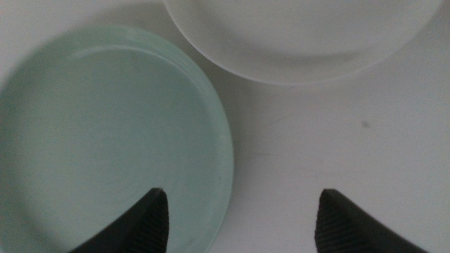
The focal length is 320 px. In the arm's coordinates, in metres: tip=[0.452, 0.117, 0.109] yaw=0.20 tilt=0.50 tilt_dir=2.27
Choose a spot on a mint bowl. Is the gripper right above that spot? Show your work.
Mint bowl: pixel (105, 140)
Going straight down, the gripper lands at: (271, 184)
Offset right in the image ≈ -0.121 m
Offset up in the image ≈ 0.029 m
Image right, in the arm's axes = (cos(yaw), sin(yaw)) = (cos(0.20), sin(0.20)) = (0.980, 0.199)
Image up, in the arm's axes = (-sin(yaw), cos(yaw)) = (-0.199, 0.980)
Move = offset right · image right + offset up · image up = -0.121 · (0.980, 0.199) + 0.029 · (-0.199, 0.980) = (-0.124, 0.004) m
New position = tip + move = (0.452, 0.117) + (-0.124, 0.004) = (0.328, 0.121) m
Distance to move = √((-0.124)² + 0.004²) = 0.124 m
Lined up (within 0.02 m)? 0.124 ≥ 0.02, so no
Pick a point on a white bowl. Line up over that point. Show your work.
White bowl: pixel (295, 35)
Going straight down, the gripper lands at: (271, 184)
Offset right in the image ≈ 0.017 m
Offset up in the image ≈ 0.098 m
Image right, in the arm's axes = (cos(yaw), sin(yaw)) = (cos(0.20), sin(0.20)) = (0.980, 0.199)
Image up, in the arm's axes = (-sin(yaw), cos(yaw)) = (-0.199, 0.980)
Move = offset right · image right + offset up · image up = 0.017 · (0.980, 0.199) + 0.098 · (-0.199, 0.980) = (-0.003, 0.099) m
New position = tip + move = (0.452, 0.117) + (-0.003, 0.099) = (0.449, 0.216) m
Distance to move = √((-0.003)² + 0.099²) = 0.099 m
Lined up to begin with (within 0.02 m)? 0.099 ≥ 0.02, so no
